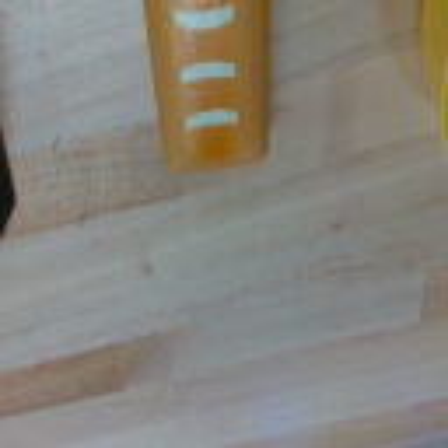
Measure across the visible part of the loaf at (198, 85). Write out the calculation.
Actual span: about 4.6 cm
Endpoints: (155, 85), (267, 85)
Apparent span = 267 - 155 = 112 px
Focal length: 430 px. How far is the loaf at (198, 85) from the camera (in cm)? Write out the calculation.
Depth = focal length * actual span / apparent span = 430 * 4.6 / 112 = 17.7 cm
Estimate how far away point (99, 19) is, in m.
0.184
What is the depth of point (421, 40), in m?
0.194
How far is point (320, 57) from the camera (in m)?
0.198
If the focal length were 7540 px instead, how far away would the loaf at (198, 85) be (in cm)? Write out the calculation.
Depth = focal length * actual span / apparent span = 7540 * 4.6 / 112 = 309.7 cm
